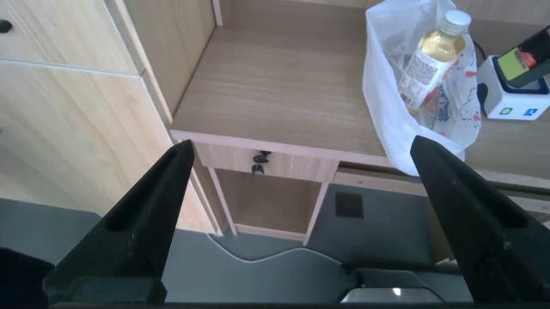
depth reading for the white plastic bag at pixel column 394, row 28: 573 mm
